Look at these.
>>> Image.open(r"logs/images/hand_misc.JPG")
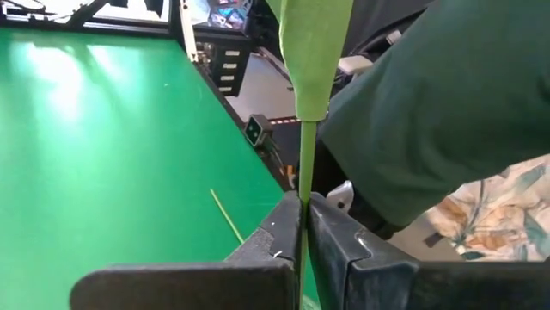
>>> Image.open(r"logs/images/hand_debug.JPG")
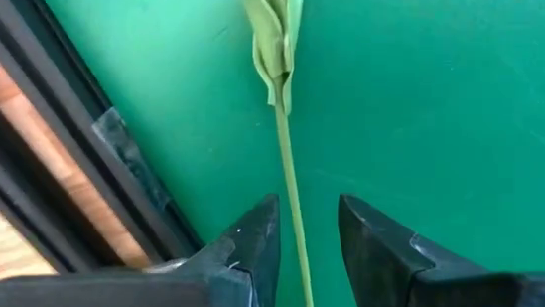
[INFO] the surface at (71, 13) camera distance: 138 mm
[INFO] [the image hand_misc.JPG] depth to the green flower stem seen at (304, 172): 96 mm
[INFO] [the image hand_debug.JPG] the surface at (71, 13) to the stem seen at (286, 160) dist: 115 mm
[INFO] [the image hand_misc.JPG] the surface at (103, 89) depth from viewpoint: 507 mm
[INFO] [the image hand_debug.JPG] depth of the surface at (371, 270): 75 mm
